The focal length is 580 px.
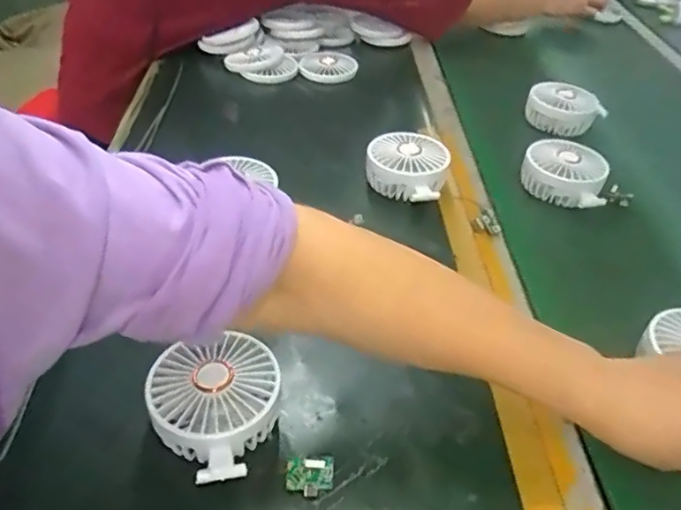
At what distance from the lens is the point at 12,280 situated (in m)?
0.229

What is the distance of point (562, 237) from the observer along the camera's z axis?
2.571 feet

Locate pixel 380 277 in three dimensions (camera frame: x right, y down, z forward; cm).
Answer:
(2.3, 1.3, 33.7)

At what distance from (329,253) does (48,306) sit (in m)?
0.151

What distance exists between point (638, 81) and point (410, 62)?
367mm

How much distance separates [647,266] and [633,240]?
0.035 m

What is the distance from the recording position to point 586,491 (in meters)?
0.382

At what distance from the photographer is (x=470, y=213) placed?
57.9 cm

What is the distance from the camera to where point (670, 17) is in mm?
1077

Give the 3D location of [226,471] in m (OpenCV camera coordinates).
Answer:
(-0.070, 0.132, 0.349)

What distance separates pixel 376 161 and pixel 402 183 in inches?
1.35

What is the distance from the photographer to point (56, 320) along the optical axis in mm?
254

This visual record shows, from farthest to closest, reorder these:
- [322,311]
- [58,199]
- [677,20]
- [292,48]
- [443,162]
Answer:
[677,20], [292,48], [443,162], [322,311], [58,199]

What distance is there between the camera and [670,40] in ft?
3.371

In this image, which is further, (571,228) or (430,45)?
(430,45)

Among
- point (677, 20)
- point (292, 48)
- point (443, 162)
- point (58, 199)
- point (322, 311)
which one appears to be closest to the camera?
point (58, 199)

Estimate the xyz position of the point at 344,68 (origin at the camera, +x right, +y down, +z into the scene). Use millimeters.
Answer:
(6, -271, 835)

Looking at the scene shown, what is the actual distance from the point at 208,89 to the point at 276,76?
111 millimetres

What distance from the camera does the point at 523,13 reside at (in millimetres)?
993

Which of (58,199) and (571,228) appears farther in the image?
(571,228)

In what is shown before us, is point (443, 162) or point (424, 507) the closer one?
point (424, 507)

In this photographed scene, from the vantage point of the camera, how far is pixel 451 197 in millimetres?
594

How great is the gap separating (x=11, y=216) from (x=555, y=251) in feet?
2.321
